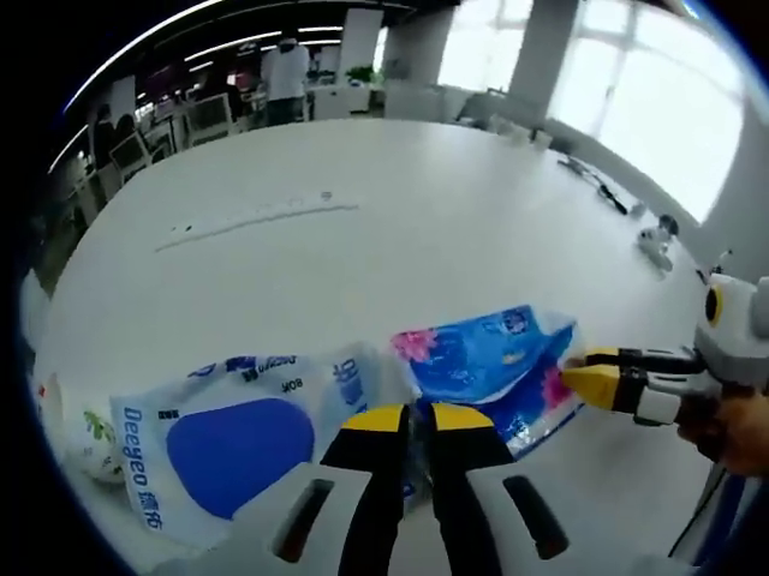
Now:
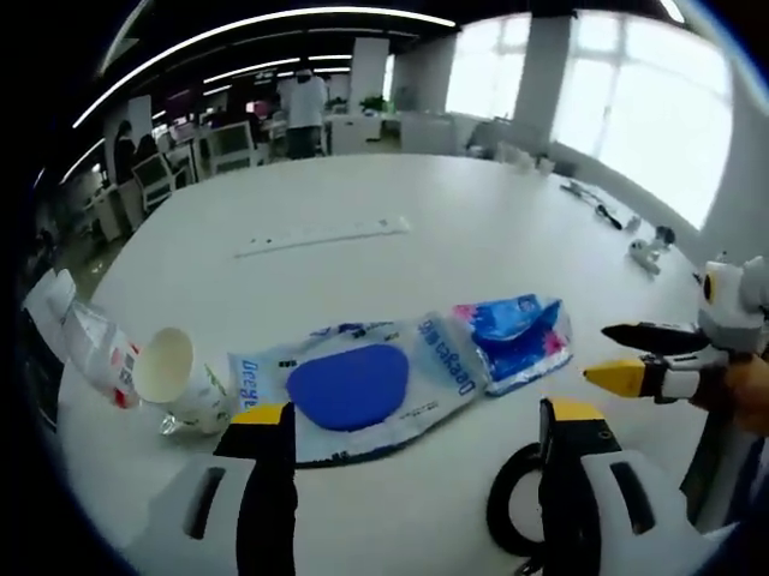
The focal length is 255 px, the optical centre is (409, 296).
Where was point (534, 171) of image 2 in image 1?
[529, 144]
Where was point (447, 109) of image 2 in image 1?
[439, 82]
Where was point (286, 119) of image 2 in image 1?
[266, 91]
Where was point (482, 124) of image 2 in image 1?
[474, 96]
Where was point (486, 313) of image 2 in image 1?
[451, 346]
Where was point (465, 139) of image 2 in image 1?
[455, 112]
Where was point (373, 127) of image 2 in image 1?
[360, 99]
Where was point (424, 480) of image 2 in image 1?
out of view
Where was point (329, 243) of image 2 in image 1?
[253, 227]
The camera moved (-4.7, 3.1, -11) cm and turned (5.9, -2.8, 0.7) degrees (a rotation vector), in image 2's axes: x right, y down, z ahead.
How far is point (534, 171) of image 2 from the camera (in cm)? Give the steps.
In image 1: (529, 144)
Lens distortion: too large to triangulate
Estimated depth ≈ 104.3 cm
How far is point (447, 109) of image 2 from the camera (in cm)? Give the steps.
In image 1: (439, 82)
Lens distortion: too large to triangulate
Estimated depth ≈ 344.9 cm
